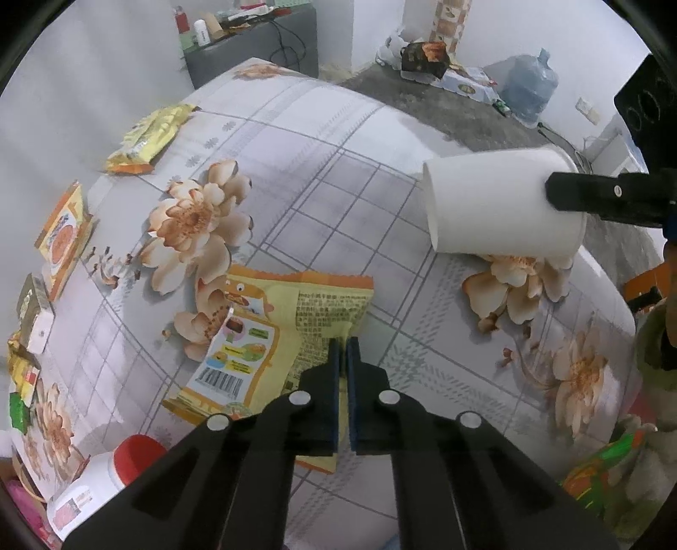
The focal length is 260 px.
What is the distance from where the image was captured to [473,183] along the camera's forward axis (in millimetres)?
99

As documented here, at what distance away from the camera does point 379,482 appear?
0.363 ft

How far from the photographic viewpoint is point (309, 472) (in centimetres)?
11.3

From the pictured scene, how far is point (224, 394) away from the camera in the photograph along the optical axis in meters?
0.118

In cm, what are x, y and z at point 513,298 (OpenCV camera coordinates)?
(11.5, 0.9, 14.3)

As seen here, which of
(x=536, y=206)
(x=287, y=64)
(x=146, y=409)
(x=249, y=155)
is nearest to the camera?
(x=536, y=206)

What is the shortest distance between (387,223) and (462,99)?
4.410 ft

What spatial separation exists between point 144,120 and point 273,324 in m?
0.268

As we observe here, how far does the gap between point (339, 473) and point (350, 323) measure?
83 millimetres

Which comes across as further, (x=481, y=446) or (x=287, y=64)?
(x=287, y=64)

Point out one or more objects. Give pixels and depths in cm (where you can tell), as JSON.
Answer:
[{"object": "orange packet", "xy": [63, 233]}, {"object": "red cap", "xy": [138, 458]}, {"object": "gold packet", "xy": [148, 138], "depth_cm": 16.3}, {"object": "small box", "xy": [36, 313]}, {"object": "table", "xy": [360, 140], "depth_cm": 18.2}, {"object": "yellow snack wrapper", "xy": [271, 334], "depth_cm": 13.5}]

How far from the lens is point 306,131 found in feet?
0.610

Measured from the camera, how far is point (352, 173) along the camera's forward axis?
0.561 ft

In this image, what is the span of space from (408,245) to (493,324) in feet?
0.239

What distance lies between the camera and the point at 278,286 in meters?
0.134

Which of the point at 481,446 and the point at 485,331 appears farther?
the point at 485,331

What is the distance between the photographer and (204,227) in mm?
159

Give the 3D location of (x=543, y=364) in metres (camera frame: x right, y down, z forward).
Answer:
(0.138, 0.054, 0.129)
